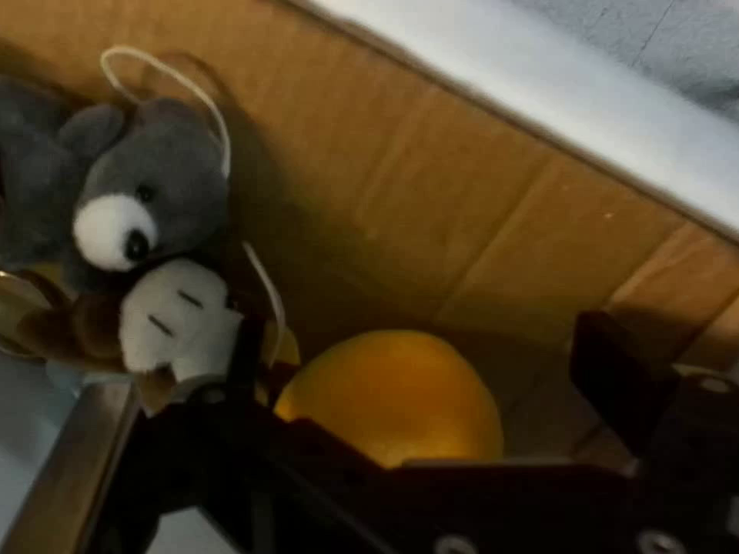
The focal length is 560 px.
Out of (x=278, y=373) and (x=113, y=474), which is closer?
(x=113, y=474)

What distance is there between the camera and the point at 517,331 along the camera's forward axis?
170 millimetres

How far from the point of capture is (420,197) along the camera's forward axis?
0.510 feet

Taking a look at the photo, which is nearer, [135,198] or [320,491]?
[320,491]

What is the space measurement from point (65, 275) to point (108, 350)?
2.5 centimetres

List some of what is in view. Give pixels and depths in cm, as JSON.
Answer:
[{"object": "yellow plushie", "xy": [396, 393], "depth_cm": 14.4}, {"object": "grey bear", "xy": [170, 184], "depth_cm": 14.2}]

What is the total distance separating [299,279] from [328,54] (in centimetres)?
6.4

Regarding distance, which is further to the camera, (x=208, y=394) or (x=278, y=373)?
(x=278, y=373)

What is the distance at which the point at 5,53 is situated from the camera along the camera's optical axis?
150 millimetres

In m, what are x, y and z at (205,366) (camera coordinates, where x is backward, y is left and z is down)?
(-0.140, 0.041, 0.023)

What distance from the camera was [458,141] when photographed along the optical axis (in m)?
0.147

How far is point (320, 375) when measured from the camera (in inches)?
5.94

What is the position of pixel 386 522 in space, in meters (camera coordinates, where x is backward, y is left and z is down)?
(-0.080, -0.002, 0.035)

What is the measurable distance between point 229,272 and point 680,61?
1.892ft

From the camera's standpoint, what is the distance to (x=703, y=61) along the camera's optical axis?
1.903 ft

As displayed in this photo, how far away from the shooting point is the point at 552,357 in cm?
17.3

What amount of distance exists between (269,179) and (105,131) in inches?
1.76

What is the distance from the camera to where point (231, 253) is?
16.7 cm
